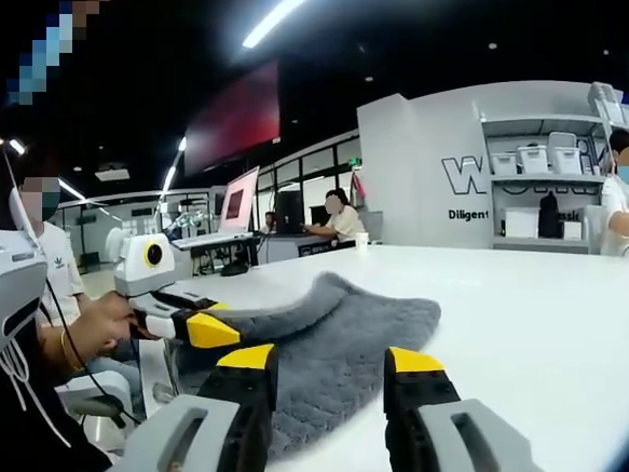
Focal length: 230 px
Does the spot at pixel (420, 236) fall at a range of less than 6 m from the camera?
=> yes
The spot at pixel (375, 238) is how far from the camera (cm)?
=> 269.6 cm
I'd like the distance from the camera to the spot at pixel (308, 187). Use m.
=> 4.782 m
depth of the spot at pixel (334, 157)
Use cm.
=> 422.0 cm
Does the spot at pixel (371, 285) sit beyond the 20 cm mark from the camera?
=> yes
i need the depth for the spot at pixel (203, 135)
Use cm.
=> 87.2 cm
